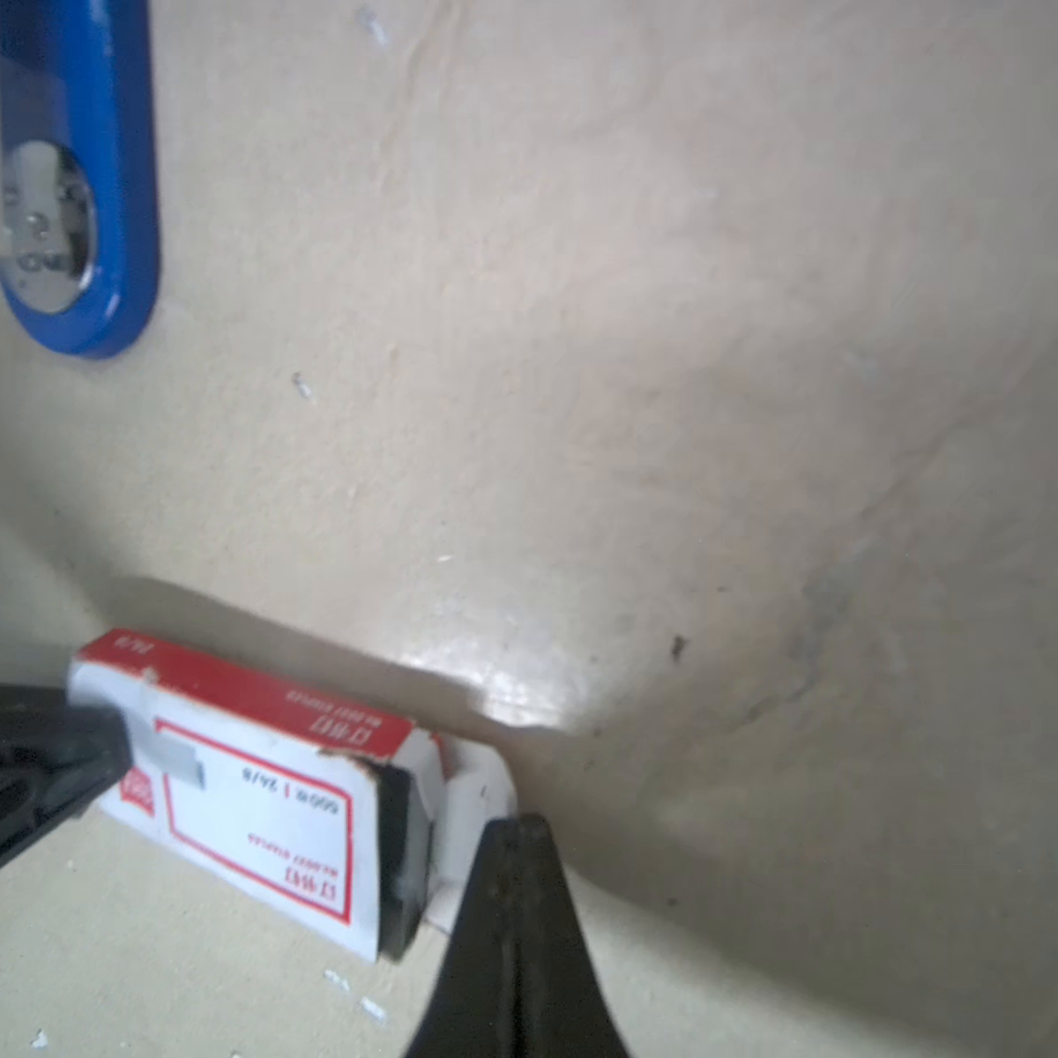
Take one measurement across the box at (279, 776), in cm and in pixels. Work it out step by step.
Actual size ≈ 4.0 cm
Edge pixels: (240, 888), (310, 688)
Apparent size = √((310 - 240)² + (888 - 688)²) = 212 px
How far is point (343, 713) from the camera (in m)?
0.103
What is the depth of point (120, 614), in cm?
13.2
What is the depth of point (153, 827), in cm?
12.0
